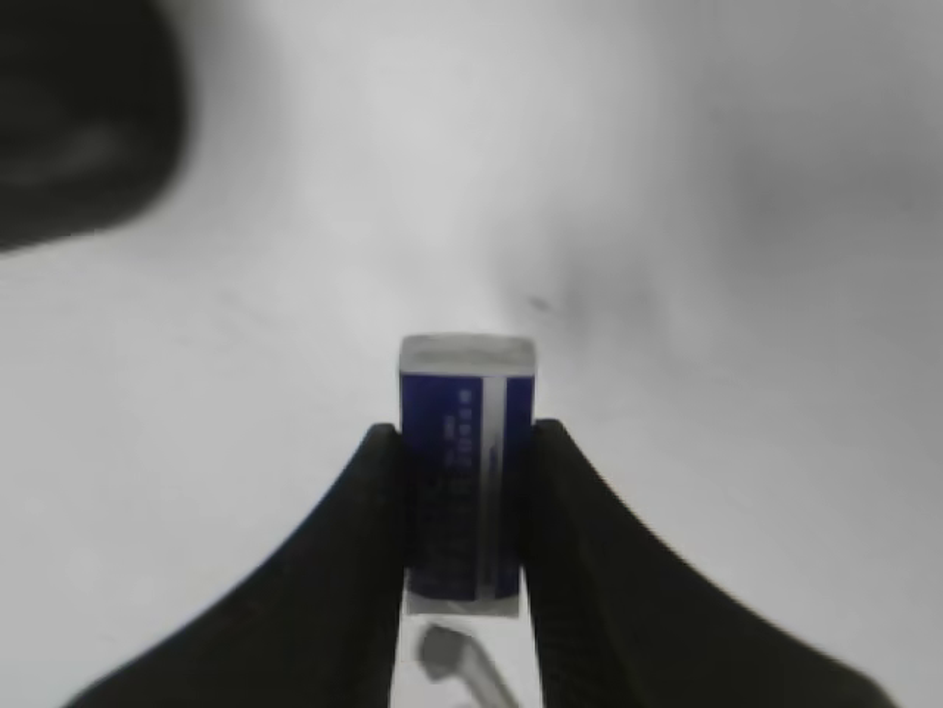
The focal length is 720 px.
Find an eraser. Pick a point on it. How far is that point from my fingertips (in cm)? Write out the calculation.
Where the fingertips would meet: pixel (468, 479), depth ≈ 12.1 cm
Eraser: pixel (467, 488), depth ≈ 10.7 cm
Forward = object depth − fingertip depth = 10.7 − 12.1 = -1.4 cm
Right of the fingertips ≈ 0.0 cm
Down from the fingertips ≈ -0.2 cm
Distance = √(forward² + right² + down²) = √((-1.4)² + 0.0² + (-0.2)²) = 1.4 cm
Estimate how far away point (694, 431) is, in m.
0.177
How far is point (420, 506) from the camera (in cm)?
10.8
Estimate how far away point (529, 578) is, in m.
0.108
